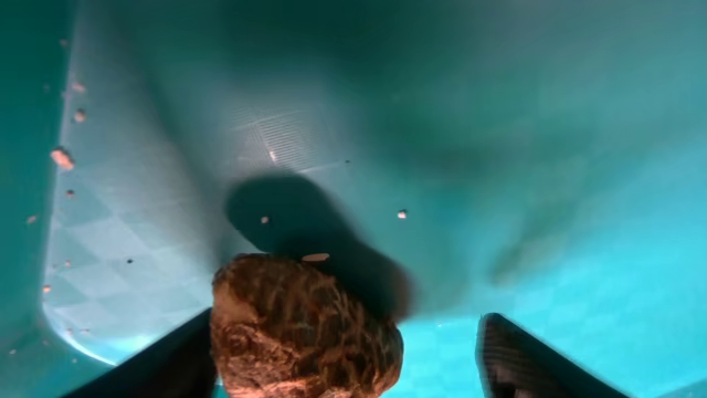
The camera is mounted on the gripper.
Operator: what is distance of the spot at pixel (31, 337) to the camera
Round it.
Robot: 0.10 meters
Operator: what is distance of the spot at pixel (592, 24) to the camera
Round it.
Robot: 0.06 meters
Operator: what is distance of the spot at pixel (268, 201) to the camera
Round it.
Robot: 0.08 meters
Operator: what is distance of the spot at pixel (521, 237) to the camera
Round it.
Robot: 0.09 meters
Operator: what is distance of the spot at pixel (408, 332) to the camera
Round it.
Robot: 0.12 meters
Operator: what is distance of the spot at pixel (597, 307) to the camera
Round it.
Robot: 0.12 meters
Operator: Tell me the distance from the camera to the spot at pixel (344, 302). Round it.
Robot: 0.08 meters
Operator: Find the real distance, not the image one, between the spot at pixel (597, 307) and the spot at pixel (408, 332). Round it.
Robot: 0.06 meters
